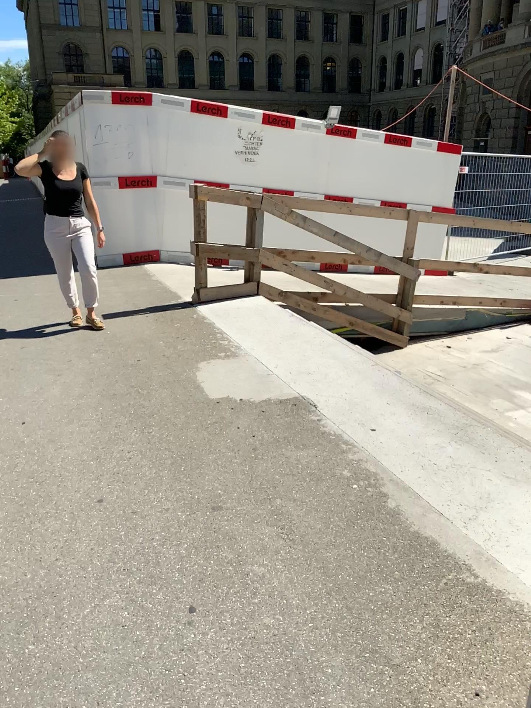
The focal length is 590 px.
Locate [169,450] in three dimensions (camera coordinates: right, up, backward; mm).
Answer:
(-475, -480, -2865)

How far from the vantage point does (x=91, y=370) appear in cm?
394

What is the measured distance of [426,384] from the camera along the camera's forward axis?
3547 mm

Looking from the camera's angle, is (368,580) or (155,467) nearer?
(368,580)

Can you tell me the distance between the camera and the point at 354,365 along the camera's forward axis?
12.7 ft

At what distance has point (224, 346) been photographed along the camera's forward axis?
434cm

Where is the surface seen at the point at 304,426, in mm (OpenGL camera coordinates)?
(196, -386, -3078)

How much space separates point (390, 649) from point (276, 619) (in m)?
0.35

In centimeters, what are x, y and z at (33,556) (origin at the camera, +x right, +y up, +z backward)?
(-84, -74, -214)

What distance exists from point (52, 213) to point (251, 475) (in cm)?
315

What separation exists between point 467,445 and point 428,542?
0.80 metres

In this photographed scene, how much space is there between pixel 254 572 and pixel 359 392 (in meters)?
1.63

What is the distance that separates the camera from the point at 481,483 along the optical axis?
2.50 meters

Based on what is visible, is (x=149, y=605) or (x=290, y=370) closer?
(x=149, y=605)

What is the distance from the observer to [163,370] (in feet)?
12.8

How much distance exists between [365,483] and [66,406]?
70.9 inches

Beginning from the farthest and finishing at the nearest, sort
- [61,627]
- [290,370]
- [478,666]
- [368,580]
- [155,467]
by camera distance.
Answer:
[290,370]
[155,467]
[368,580]
[61,627]
[478,666]

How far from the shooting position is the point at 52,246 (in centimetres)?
482

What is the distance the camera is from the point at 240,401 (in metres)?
3.40

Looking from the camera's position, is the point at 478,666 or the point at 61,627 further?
the point at 61,627

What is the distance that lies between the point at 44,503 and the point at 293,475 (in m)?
1.06

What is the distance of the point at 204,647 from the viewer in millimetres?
1724

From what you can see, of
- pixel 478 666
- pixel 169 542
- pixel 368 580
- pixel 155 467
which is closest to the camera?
pixel 478 666
